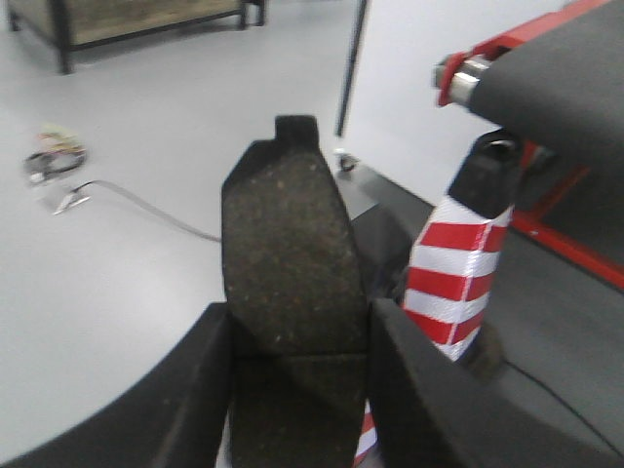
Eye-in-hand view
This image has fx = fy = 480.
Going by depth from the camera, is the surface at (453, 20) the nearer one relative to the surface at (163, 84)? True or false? true
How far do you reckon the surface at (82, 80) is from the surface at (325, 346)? 250.3 centimeters
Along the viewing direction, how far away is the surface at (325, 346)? 12.0 centimeters
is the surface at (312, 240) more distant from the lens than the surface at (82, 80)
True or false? false
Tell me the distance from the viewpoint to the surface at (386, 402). 10.4 centimeters
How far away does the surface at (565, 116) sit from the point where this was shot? 72.1 centimeters
